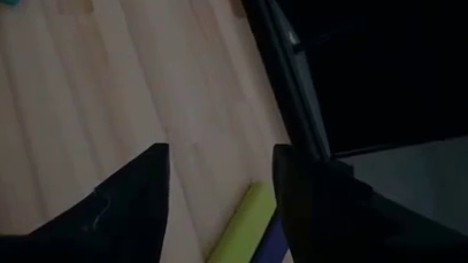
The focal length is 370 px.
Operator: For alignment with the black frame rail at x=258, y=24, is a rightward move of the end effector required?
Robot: yes
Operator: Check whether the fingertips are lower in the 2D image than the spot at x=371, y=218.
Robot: no
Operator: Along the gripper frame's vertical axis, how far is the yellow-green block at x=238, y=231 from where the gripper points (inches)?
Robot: 5.1 in down
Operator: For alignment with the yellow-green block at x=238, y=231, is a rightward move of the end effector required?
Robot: yes
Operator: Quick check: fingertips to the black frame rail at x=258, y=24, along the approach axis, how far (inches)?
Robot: 10.2 in
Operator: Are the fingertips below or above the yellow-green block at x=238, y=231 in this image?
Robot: above
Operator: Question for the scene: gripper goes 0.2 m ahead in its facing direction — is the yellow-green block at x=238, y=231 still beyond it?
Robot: no
